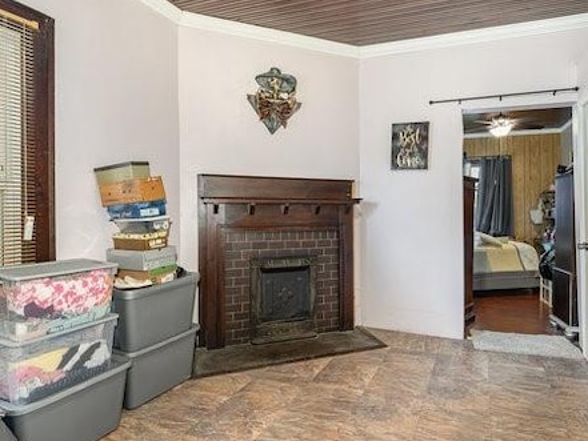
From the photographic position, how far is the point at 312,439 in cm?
215

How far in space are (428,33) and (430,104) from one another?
0.60 meters

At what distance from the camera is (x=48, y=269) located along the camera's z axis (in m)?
2.08

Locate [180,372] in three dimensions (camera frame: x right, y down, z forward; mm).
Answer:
(-720, 984, 2859)

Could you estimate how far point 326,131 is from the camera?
12.9 feet

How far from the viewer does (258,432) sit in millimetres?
2247

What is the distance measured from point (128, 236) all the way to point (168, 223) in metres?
0.24

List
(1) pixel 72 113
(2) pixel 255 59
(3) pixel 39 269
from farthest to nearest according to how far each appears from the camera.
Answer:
(2) pixel 255 59
(1) pixel 72 113
(3) pixel 39 269

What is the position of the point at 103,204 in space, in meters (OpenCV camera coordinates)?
(-1.15, -0.10, 2.75)

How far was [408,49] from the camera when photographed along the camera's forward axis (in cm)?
379

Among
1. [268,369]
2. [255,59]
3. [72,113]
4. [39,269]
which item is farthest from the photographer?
[255,59]

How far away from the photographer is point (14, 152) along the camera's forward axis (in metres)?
2.31

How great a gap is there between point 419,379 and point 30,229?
2.48 m

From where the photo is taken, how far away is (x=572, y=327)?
351 centimetres

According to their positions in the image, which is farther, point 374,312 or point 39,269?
point 374,312

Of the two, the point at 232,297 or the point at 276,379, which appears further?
the point at 232,297

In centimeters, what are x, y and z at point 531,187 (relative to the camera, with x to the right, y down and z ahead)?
(436, -61, 733)

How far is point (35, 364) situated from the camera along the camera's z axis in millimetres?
1942

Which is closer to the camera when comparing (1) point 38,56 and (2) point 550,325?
(1) point 38,56

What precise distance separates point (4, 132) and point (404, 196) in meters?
2.94

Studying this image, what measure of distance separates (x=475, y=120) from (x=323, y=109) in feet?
11.0

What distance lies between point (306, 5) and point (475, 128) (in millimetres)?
4802

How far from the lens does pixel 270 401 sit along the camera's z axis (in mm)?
2590
